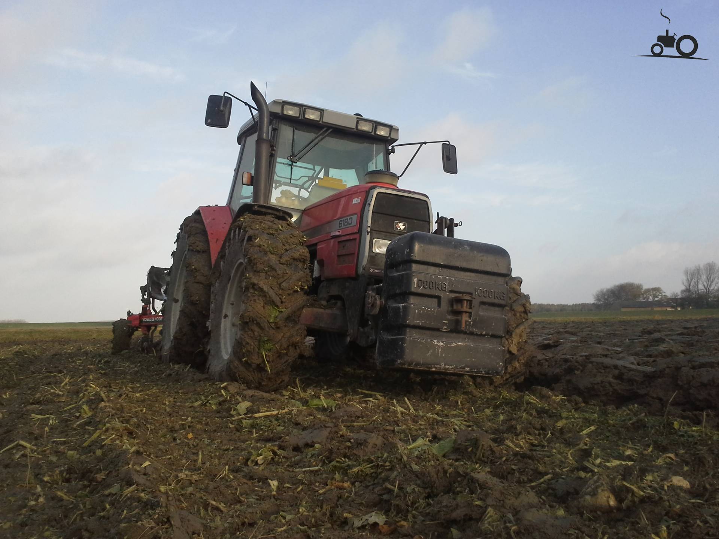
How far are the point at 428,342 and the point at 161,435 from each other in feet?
6.15

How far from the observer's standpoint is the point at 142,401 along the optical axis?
4621 mm

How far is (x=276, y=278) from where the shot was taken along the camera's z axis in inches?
188

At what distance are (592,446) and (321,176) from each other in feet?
13.2

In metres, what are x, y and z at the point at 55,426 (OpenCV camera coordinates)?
(-1.89, 0.97, 3.99)

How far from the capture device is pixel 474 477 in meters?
2.62

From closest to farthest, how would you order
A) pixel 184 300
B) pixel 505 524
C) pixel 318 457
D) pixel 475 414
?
pixel 505 524
pixel 318 457
pixel 475 414
pixel 184 300

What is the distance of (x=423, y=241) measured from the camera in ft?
15.1

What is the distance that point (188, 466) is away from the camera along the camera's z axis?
3.07 m

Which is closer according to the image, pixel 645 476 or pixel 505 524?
pixel 505 524

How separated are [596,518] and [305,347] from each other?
9.78 ft

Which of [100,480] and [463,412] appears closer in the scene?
[100,480]

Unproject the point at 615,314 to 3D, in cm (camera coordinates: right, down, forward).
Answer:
(1030, 182, 2583)

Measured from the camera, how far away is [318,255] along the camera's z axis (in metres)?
5.90

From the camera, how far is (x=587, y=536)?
2135 mm

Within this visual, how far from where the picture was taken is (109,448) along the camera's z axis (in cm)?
327

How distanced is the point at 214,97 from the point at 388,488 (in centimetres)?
449

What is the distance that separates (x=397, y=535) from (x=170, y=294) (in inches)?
224

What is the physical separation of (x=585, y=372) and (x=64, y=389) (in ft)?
13.9

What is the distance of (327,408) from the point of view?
4289 mm

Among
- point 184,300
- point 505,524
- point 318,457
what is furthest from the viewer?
point 184,300

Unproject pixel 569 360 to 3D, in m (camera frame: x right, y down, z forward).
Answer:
(1.88, 0.81, 5.71)

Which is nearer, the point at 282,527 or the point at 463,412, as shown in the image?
the point at 282,527
